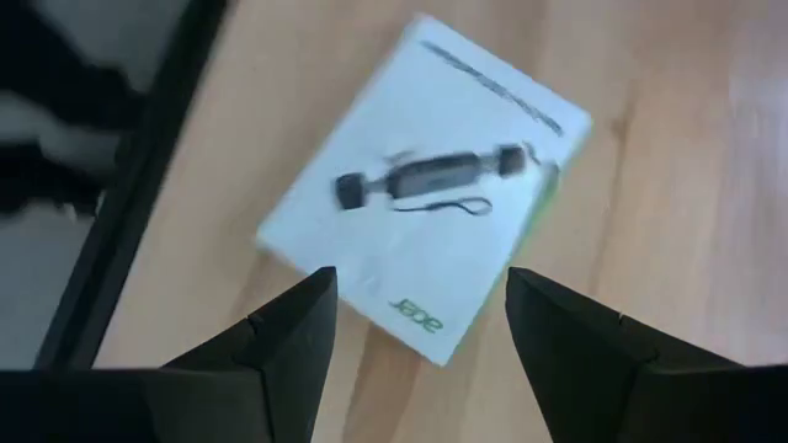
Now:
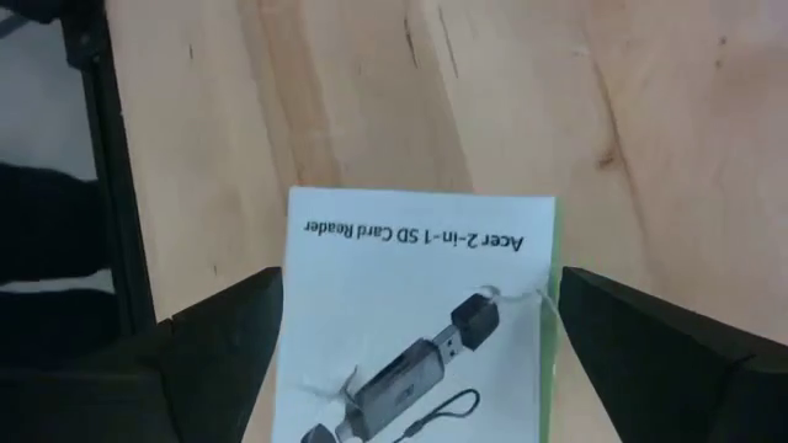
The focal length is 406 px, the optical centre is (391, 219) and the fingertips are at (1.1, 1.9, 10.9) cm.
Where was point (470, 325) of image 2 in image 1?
[507, 162]
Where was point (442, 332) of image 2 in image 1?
[487, 157]
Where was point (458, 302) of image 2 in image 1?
[505, 142]
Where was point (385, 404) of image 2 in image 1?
[421, 181]
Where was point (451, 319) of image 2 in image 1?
[498, 152]
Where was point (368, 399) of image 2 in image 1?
[409, 173]
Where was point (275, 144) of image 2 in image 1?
out of view
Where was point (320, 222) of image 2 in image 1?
[435, 45]
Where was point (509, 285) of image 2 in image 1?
[542, 153]
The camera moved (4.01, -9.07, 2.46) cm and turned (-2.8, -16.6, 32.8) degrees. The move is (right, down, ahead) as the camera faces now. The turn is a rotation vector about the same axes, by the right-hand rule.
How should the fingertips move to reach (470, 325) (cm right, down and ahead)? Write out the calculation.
Same point in image 1: (507, 162)
Lens distortion: small
With the camera's turn undone = (507, 162) rotated by (2.8, 16.6, -32.8) degrees = (580, 38)
Shift in y = 38 - 325 = -287 px
Pixels from centre = 38 - 219 = -181 px
Depth = (focal length · move down - pixels from centre · move ahead) / shift = (406 · (-9.07) - (-181) · 2.46) / (-287) = (-3682.42 - (-445.26)) / (-287) = -3237.16 / (-287) = 11.3 cm
Right of the camera = (x - centre x) · depth / focal length = (470 - 391) · 11.3 / 406 = 2.2 cm
Down from the camera = (y - centre y) · depth / focal length = (325 - 219) · 11.3 / 406 = 3.0 cm
Offset = (right, down, depth) - fingertips = (2.2, 3.0, 11.3) - (1.1, 1.9, 10.9) = (1.1, 1.1, 0.4) cm
Is that point where the fingertips would close? maybe
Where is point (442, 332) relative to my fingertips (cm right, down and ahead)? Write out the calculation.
Same point in image 1: (487, 157)
Lens distortion: small
With the camera's turn undone = (487, 157) rotated by (2.8, 16.6, -32.8) degrees = (556, 48)
Shift in y = 48 - 332 = -284 px
Pixels from centre = 48 - 219 = -171 px
Depth = (focal length · move down - pixels from centre · move ahead) / shift = (406 · (-9.07) - (-171) · 2.46) / (-284) = (-3682.42 - (-420.66)) / (-284) = -3261.76 / (-284) = 11.5 cm
Right of the camera = (x - centre x) · depth / focal length = (442 - 391) · 11.5 / 406 = 1.4 cm
Down from the camera = (y - centre y) · depth / focal length = (332 - 219) · 11.5 / 406 = 3.2 cm
Offset = (right, down, depth) - fingertips = (1.4, 3.2, 11.5) - (1.1, 1.9, 10.9) = (0.3, 1.3, 0.6) cm
Is that point where the fingertips would close? maybe
